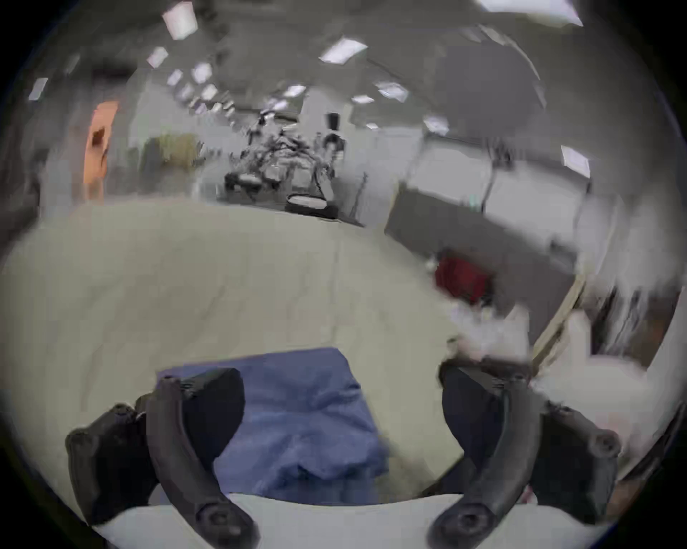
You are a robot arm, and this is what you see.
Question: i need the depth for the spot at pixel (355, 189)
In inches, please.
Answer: 142.5 inches

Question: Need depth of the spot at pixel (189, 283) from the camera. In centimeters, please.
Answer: 36.9 centimeters

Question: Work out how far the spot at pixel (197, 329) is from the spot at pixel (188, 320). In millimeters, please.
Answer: 29 millimeters

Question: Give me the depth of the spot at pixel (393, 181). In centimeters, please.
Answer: 283.4 centimeters

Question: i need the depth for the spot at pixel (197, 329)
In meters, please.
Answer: 0.277 meters

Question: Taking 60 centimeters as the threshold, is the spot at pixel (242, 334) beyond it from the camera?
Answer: No

